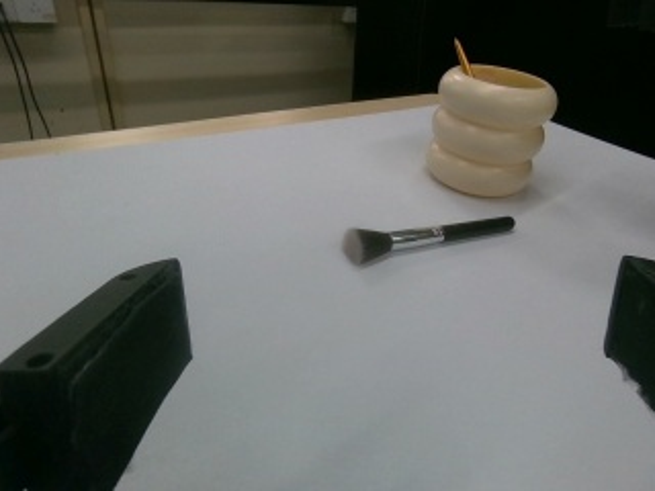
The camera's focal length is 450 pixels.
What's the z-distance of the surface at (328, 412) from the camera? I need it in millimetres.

205mm

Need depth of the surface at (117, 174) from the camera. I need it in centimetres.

37.6cm

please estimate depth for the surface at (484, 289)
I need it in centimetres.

28.9cm

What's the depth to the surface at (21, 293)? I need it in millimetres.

253mm

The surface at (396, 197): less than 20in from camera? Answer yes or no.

yes

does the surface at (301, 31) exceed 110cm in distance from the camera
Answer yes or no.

yes

